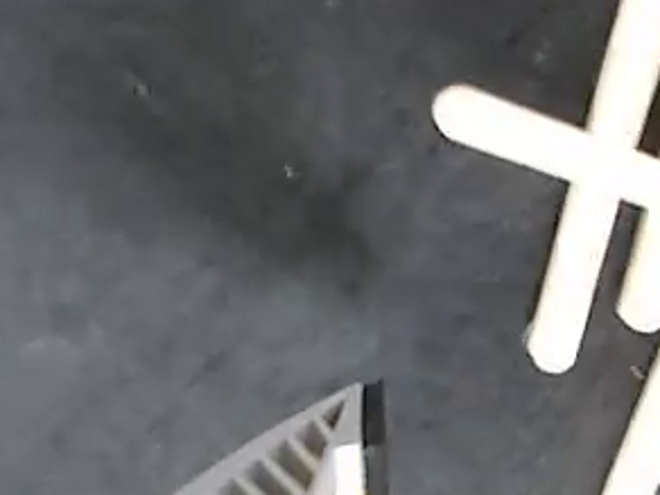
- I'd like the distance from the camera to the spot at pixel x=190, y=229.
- Looks like 123 millimetres.
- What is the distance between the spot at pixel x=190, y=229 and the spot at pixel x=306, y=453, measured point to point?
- 30 millimetres or so.
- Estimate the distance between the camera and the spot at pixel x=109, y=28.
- Looks like 111 millimetres.
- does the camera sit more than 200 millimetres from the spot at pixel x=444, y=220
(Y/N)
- N.
